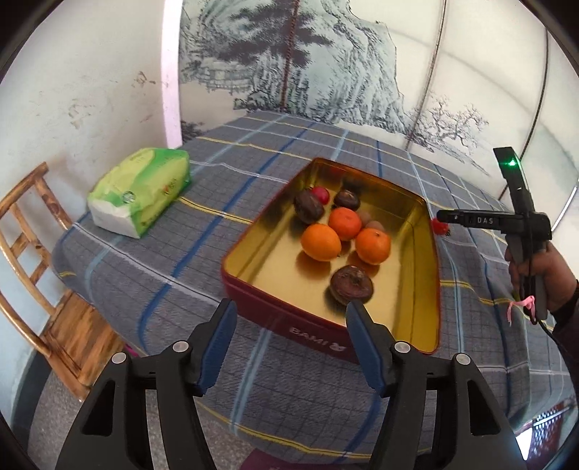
Depth reading at the tin @ (327, 336)? -> 0.142 m
distance camera pixel (145, 89) -> 0.620 m
How far is pixel (365, 392) from where the picture was taken? -> 0.142 m
Please tell me whether pixel (300, 161) or pixel (183, 204) is farther from the camera. -> pixel (300, 161)
What's the distance between the tin @ (327, 336) and pixel (183, 204)? -> 0.238 m
Depth of pixel (175, 301) from the viewer? -> 0.176 m
